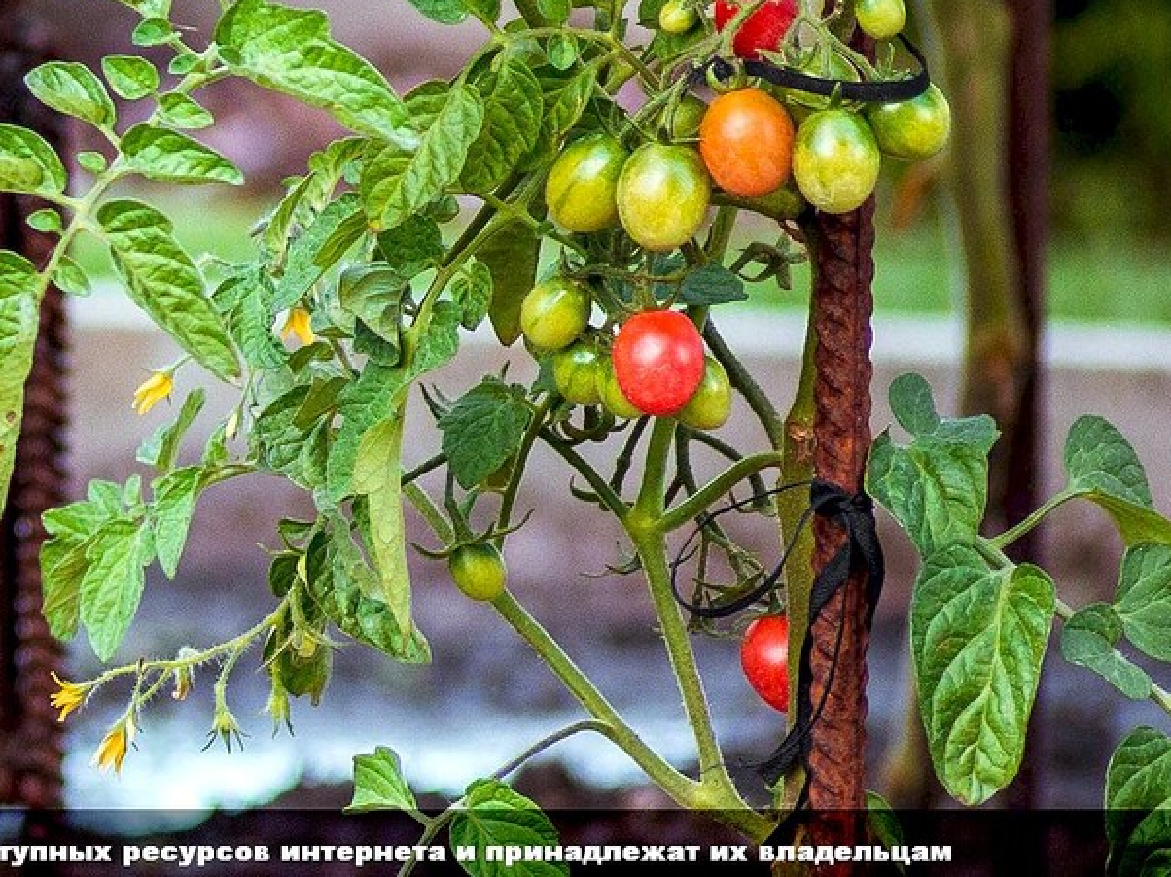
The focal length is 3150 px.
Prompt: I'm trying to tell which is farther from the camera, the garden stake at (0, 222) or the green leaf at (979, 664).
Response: garden stake

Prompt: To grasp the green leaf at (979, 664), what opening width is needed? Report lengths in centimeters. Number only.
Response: 3.1

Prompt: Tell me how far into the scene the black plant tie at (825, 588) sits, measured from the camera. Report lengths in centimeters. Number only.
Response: 80.6

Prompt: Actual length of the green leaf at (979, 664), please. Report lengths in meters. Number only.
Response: 0.063

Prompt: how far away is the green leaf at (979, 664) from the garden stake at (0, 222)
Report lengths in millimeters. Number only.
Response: 361

